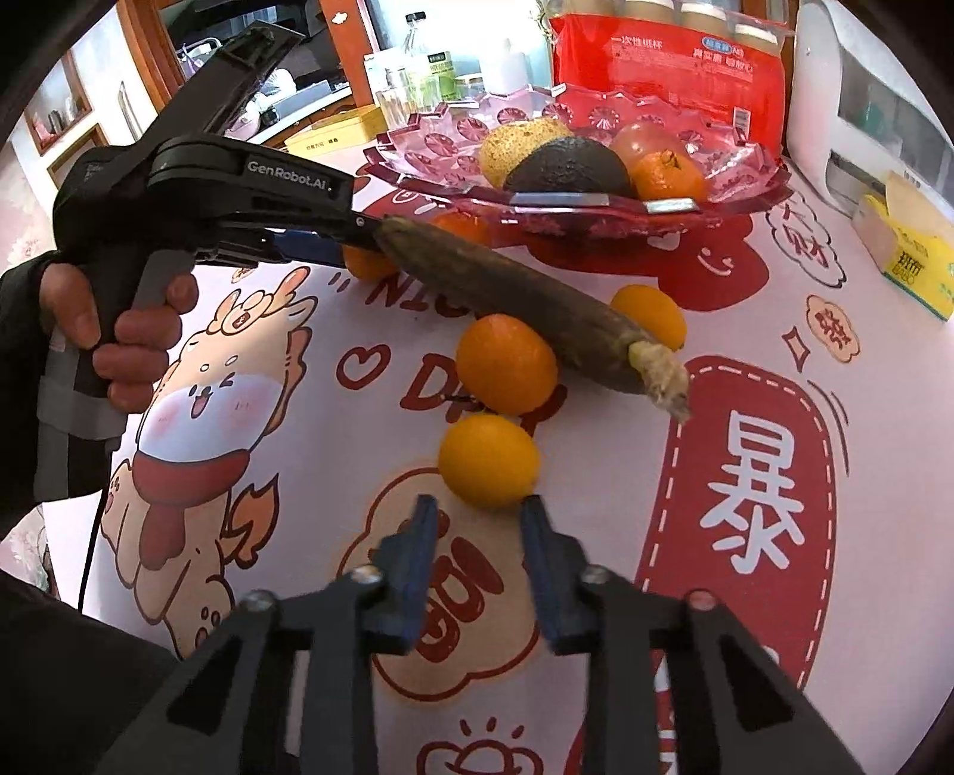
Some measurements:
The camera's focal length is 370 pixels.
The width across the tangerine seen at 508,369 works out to 1.6in.
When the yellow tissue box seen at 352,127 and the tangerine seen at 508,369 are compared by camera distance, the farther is the yellow tissue box.
